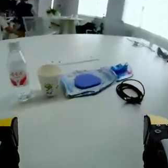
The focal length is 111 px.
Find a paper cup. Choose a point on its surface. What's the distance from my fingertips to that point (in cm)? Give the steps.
Where the fingertips would meet: at (75, 113), depth: about 12.4 cm
Paper cup: at (49, 80), depth: about 29.1 cm
Ahead = object depth - fingertip depth = 29.1 - 12.4 = 16.7 cm
Right of the fingertips: about -7.3 cm
Down from the fingertips: about -2.3 cm
Distance = sqrt(ahead^2 + right^2 + down^2) = sqrt(16.7^2 + (-7.3)^2 + (-2.3)^2) = 18.4 cm
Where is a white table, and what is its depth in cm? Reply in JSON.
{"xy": [71, 135], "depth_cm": 22.5}
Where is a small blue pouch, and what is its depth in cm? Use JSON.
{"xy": [121, 69], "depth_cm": 48.8}
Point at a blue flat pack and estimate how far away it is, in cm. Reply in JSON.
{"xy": [86, 83], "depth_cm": 39.2}
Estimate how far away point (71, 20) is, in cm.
320.5
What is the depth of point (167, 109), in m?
0.31
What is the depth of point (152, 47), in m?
1.26
